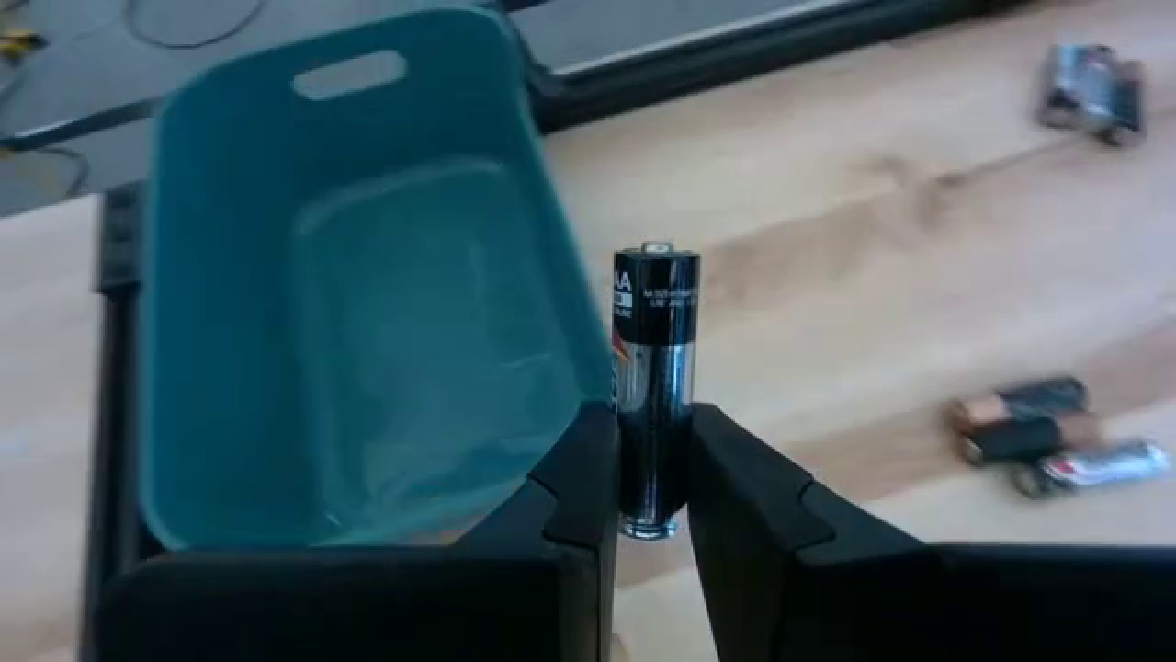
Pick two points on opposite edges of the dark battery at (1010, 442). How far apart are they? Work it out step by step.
Actual size ≈ 4.9 cm
Endpoints: (962, 448), (1099, 431)
Size in the image = √((1099 - 962)² + (448 - 431)²) = 138 px
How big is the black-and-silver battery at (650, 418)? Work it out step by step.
Actual size ≈ 4.7 cm
Endpoints: (646, 539), (657, 243)
Size in the image = √((657 - 646)² + (539 - 243)²) = 296 px
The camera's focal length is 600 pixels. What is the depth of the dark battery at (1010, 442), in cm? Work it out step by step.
Distance from the camera = focal length · actual size / size in the image = 600 · 4.9 / 138 = 21.3 cm
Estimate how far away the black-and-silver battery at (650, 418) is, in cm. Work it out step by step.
Distance from the camera = focal length · actual size / size in the image = 600 · 4.7 / 296 = 9.5 cm
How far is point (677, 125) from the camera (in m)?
0.304
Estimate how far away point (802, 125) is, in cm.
30.0
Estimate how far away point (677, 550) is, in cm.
22.3
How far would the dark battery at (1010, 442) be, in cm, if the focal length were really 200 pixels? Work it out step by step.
Distance from the camera = focal length · actual size / size in the image = 200 · 4.9 / 138 = 7.1 cm
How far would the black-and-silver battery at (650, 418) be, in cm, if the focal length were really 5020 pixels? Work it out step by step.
Distance from the camera = focal length · actual size / size in the image = 5020 · 4.7 / 296 = 79.7 cm
